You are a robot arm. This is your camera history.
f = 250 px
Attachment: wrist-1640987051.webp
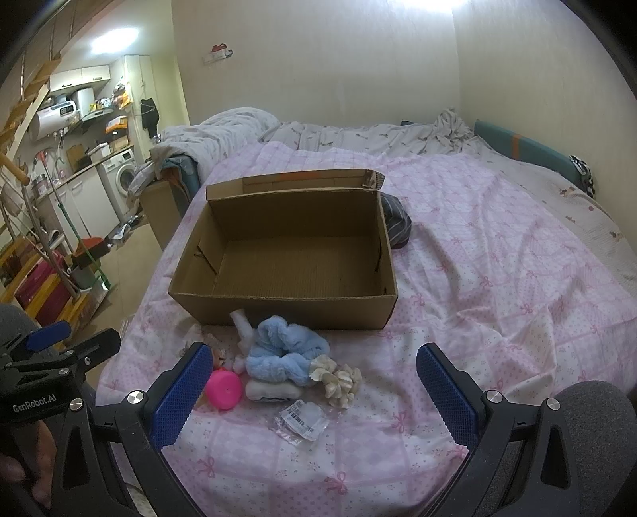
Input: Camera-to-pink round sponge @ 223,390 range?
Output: That's 24.0 cm.
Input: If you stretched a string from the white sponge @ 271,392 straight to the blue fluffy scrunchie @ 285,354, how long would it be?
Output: Around 4.6 cm, point to point.
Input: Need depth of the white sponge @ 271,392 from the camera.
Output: Close to 23.3 cm.
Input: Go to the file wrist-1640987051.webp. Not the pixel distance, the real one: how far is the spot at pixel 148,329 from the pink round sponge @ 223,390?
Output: It comes to 20.7 cm.
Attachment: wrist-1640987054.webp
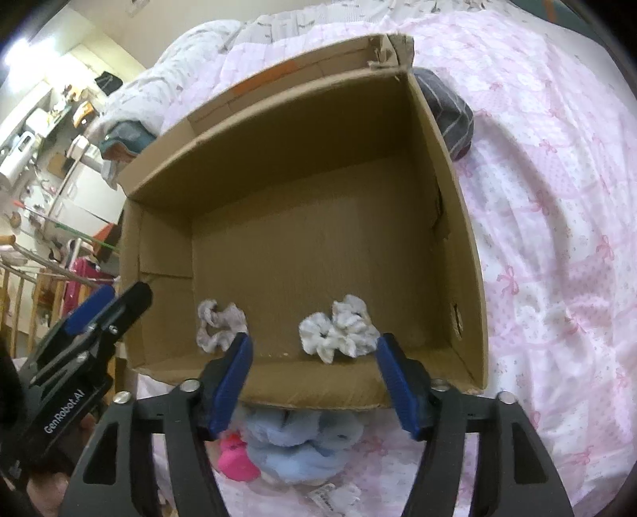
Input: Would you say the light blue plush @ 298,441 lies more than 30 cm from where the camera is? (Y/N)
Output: N
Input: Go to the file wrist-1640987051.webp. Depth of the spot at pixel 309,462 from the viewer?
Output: Its depth is about 18.4 cm.
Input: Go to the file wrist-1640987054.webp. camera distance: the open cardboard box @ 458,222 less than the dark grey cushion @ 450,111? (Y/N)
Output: Y
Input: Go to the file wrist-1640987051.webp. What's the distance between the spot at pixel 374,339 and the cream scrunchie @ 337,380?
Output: Approximately 8.8 cm.
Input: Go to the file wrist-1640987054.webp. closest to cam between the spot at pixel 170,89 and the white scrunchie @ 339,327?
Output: I'd say the white scrunchie @ 339,327.
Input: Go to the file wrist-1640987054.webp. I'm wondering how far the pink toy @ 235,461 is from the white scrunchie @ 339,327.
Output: About 16.0 cm apart.
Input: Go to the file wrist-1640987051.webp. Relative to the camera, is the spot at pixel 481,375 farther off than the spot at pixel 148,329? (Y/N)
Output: N
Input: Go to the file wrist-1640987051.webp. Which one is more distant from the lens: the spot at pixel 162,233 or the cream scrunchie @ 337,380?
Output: I think the spot at pixel 162,233.
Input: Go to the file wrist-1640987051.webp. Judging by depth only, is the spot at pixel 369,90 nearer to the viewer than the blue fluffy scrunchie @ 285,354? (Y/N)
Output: N
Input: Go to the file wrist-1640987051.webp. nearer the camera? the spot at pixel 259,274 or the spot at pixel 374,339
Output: I'd say the spot at pixel 374,339.
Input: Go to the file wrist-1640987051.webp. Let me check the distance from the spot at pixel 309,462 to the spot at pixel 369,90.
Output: About 188.9 cm, straight-line.
